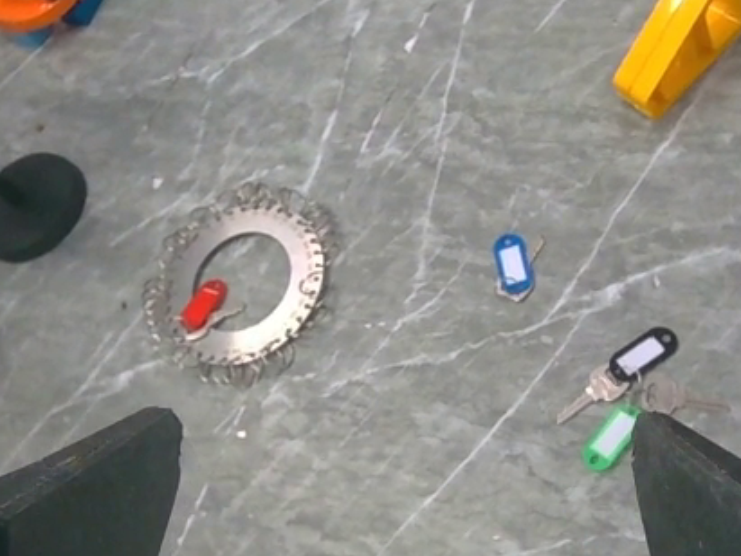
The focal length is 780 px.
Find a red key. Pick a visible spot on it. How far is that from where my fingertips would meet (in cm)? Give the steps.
Where the fingertips would meet: pixel (402, 420), depth ≈ 14.9 cm
Red key: pixel (208, 298), depth ≈ 62.0 cm
Forward = object depth - fingertip depth = 62.0 - 14.9 = 47.1 cm
Right of the fingertips ≈ -17.2 cm
Down from the fingertips ≈ -3.6 cm
Straight-line distance = √(forward² + right² + down²) = √(47.1² + (-17.2)² + (-3.6)²) = 50.3 cm
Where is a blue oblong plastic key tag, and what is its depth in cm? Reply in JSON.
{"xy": [511, 253], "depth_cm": 56.8}
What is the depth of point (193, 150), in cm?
69.7
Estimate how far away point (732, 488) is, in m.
0.098
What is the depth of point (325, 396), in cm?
56.8
